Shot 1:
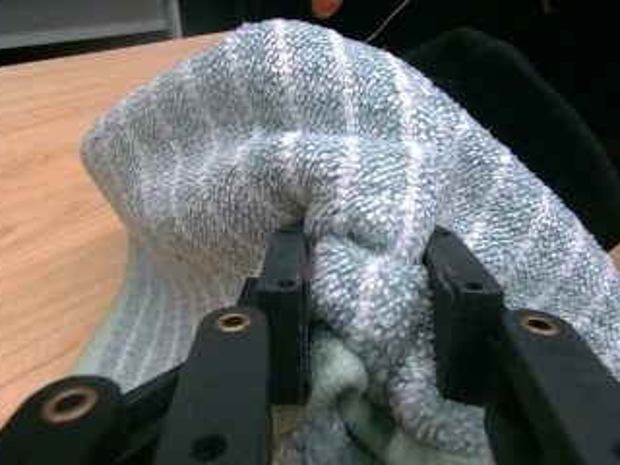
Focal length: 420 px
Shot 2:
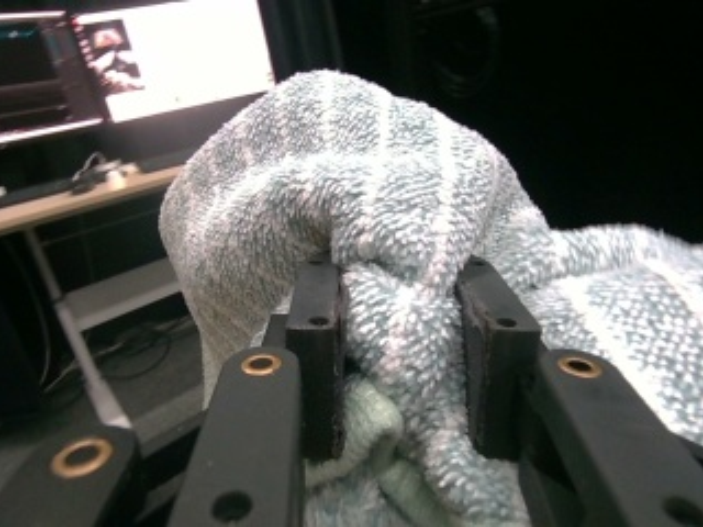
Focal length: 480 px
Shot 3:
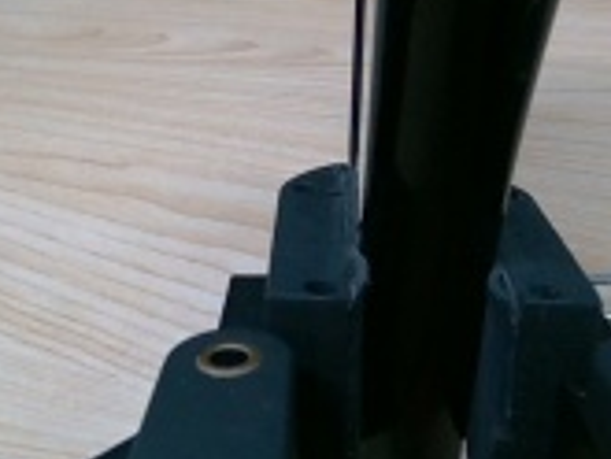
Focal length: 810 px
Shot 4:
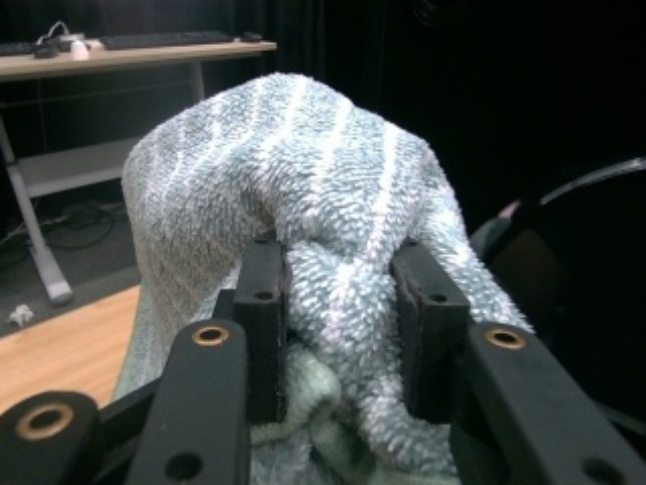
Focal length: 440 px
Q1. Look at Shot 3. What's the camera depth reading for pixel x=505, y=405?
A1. ~7.8 cm

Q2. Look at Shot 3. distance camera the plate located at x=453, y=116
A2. ~6.4 cm

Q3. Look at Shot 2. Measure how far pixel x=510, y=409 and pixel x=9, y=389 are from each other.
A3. ~171.4 cm

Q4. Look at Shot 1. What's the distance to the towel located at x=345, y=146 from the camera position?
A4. ~8.8 cm

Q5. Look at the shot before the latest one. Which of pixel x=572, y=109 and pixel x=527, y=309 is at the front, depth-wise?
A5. Pixel x=527, y=309

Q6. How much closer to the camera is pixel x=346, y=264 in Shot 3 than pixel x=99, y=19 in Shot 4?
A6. 140.5 cm

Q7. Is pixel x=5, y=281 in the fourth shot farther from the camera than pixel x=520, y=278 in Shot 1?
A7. Yes

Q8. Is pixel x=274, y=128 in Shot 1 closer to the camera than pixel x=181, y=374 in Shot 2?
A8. Yes

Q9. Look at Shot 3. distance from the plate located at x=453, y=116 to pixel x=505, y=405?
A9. ~3.1 cm

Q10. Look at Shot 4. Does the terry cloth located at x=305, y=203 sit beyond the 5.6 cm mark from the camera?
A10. Yes

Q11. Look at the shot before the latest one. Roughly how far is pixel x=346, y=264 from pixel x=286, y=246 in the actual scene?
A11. ~0.8 cm

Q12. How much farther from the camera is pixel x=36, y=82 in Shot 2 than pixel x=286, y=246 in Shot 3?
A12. 131.3 cm

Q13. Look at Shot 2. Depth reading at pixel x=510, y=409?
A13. ~7.8 cm

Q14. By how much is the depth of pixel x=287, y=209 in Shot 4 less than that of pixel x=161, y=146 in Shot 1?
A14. 2.1 cm

